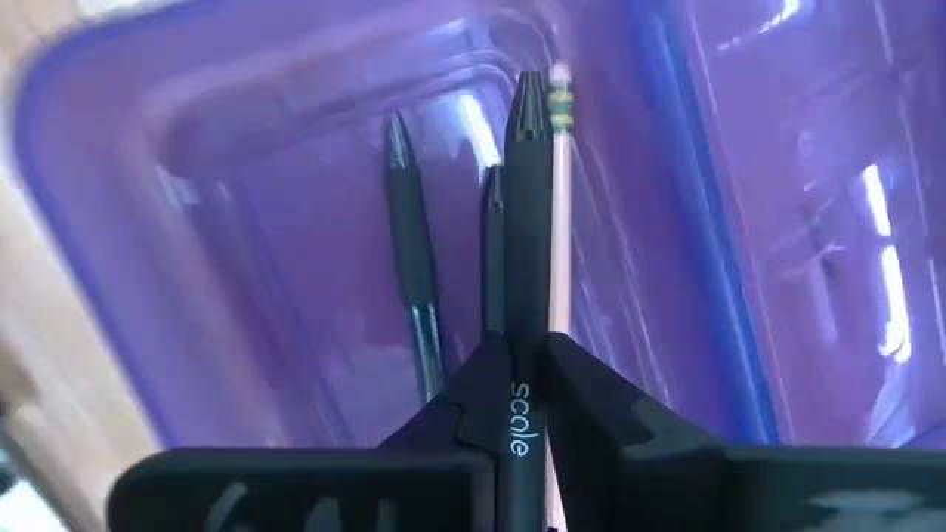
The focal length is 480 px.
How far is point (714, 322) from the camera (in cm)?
16.2
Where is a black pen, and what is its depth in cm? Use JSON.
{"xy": [402, 175], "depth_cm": 13.7}
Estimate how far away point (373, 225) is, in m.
0.143
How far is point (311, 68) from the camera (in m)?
0.133
